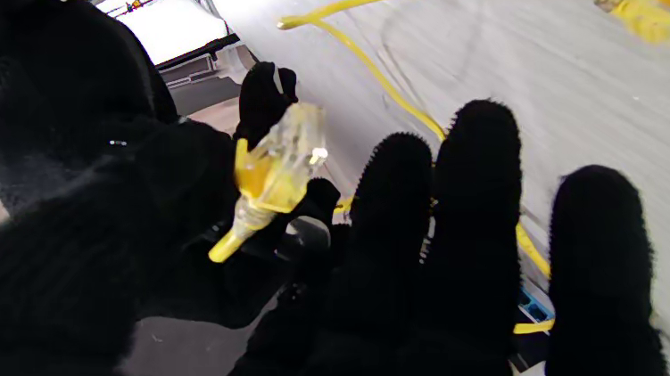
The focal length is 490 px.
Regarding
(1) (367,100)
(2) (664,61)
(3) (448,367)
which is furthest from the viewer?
(1) (367,100)

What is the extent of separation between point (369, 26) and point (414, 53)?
0.174ft

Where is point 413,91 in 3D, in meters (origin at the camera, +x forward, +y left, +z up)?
(0.347, -0.055, 0.069)

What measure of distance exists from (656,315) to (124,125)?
10.23 inches

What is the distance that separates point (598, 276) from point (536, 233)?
222 millimetres

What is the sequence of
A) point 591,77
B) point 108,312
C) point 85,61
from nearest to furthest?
point 108,312
point 85,61
point 591,77

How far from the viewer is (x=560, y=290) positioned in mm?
105

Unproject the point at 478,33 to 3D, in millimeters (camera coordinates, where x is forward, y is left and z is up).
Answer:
(251, -73, 80)

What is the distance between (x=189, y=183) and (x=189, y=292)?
0.325ft

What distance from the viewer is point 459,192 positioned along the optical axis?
93 mm

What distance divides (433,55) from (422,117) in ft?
0.209

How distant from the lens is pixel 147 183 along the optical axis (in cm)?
7.3

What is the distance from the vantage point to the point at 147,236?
0.068 m

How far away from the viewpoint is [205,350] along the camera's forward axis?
59.2 centimetres

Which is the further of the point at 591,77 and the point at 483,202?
the point at 591,77

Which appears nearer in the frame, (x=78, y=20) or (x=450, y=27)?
(x=78, y=20)

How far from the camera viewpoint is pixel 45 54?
0.429 ft

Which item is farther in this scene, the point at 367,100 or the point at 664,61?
the point at 367,100

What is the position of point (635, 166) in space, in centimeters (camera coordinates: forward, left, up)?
(21.0, -12.4, 0.9)

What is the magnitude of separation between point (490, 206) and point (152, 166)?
61mm

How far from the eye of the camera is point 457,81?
292 mm

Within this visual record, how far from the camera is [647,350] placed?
0.324 feet

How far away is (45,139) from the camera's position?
123mm
